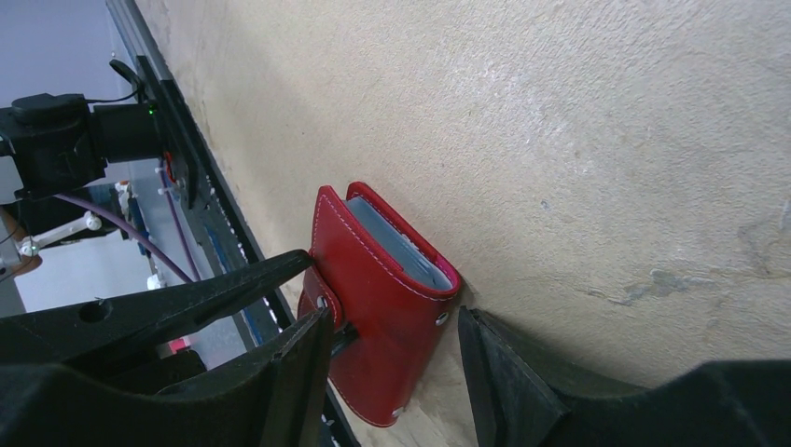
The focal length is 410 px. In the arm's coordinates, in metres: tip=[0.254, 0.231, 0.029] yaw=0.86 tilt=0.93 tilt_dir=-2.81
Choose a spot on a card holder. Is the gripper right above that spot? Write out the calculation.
Card holder: pixel (382, 277)
Spot straight below the gripper: (403, 297)
Error right in the image: about -0.011 m
Error up in the image: about 0.005 m
Image right, in the arm's axes = (cos(yaw), sin(yaw)) = (cos(0.86), sin(0.86)) = (0.652, 0.758)
Image up, in the arm's axes = (-sin(yaw), cos(yaw)) = (-0.758, 0.652)
Move = error right * image right + error up * image up = -0.011 * (0.652, 0.758) + 0.005 * (-0.758, 0.652) = (-0.011, -0.005) m
Goal = tip + move = (0.254, 0.231) + (-0.011, -0.005) = (0.243, 0.226) m
Distance to move = sqrt((-0.011)^2 + (-0.005)^2) = 0.012 m
Lined up (within 0.02 m)? 0.012 < 0.02, so yes
